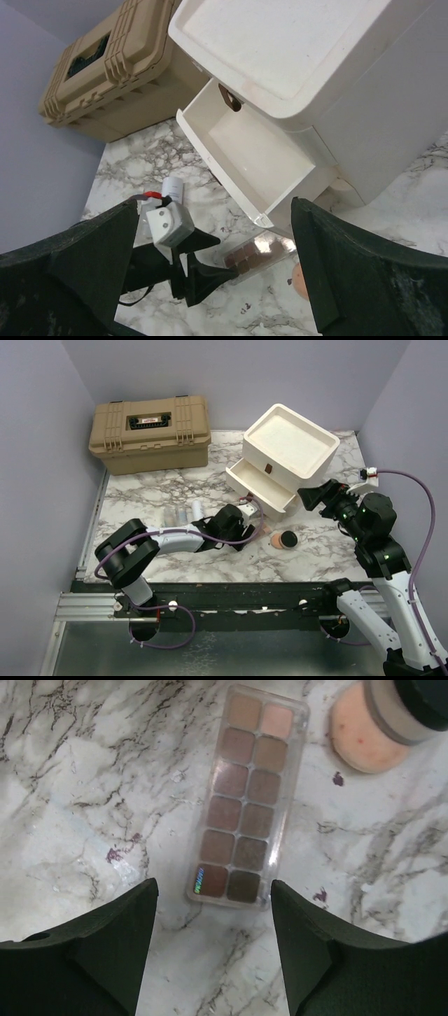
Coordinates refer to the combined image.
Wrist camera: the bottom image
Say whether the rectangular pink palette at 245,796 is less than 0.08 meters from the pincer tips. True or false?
True
